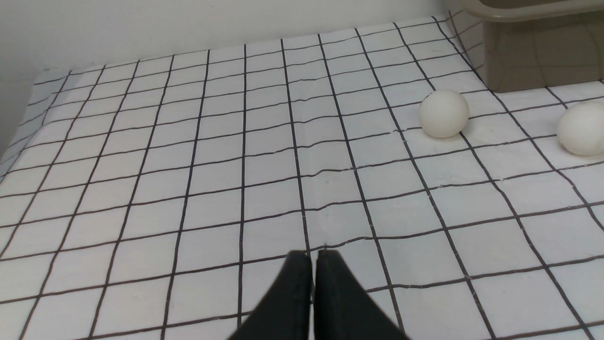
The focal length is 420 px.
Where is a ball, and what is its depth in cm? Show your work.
Pixel: (443, 107)
Endpoints: (419, 114), (469, 114)
Apparent size = 469 - 419 = 50 px
True size ~ 3.9 cm
Depth = focal length * true size / apparent size = 420 * 3.9 / 50 = 32.8 cm
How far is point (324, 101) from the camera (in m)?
0.431
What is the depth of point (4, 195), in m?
0.385
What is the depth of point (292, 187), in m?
0.344
